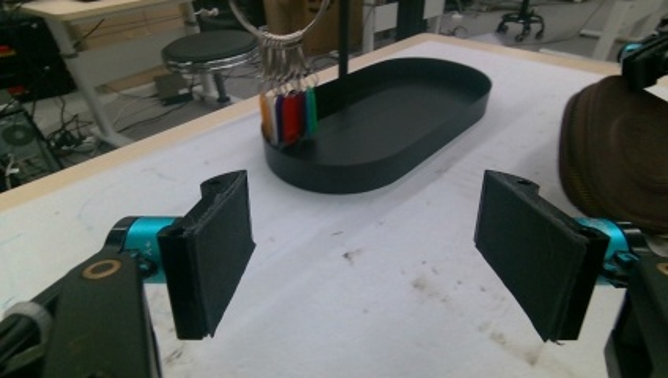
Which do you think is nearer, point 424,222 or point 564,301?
point 564,301

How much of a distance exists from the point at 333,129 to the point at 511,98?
23.5 centimetres

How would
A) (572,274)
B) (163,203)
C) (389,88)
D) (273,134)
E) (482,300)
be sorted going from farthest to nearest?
1. (389,88)
2. (273,134)
3. (163,203)
4. (482,300)
5. (572,274)

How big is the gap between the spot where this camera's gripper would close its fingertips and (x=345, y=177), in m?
0.165

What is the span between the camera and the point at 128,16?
4.867 feet

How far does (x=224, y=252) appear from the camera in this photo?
84mm

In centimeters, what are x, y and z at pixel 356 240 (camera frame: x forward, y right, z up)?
(24.8, 1.6, -3.7)

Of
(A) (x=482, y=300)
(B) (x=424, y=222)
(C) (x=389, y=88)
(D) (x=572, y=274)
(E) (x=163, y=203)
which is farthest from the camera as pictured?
(C) (x=389, y=88)

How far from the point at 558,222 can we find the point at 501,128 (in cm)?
33.1

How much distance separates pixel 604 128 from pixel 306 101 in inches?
9.40

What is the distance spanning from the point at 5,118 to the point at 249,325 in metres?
1.508

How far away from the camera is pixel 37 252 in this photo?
24.9 centimetres

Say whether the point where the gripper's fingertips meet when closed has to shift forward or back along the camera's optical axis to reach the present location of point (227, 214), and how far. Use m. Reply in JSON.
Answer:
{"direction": "back", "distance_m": 0.027}

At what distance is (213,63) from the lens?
1008mm

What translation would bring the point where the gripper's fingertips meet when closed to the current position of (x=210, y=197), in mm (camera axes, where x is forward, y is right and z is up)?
(-29, -40, 5)

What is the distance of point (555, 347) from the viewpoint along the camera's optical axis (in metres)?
0.182

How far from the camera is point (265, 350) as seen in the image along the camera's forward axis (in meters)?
0.186

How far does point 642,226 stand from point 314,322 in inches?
9.27

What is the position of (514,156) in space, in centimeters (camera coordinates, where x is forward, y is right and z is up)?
(32.6, 17.2, 3.1)

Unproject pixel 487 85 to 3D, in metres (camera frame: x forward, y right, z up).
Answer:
(0.399, 0.180, 0.121)

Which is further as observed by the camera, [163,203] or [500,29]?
[500,29]

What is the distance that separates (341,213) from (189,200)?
13.0 cm

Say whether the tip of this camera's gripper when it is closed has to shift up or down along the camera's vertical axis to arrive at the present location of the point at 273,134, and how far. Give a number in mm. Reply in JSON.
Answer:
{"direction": "up", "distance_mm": 58}

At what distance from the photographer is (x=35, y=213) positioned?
285 millimetres

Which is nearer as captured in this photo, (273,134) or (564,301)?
(564,301)

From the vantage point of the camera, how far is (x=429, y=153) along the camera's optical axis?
1.066ft

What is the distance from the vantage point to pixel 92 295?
0.056 metres
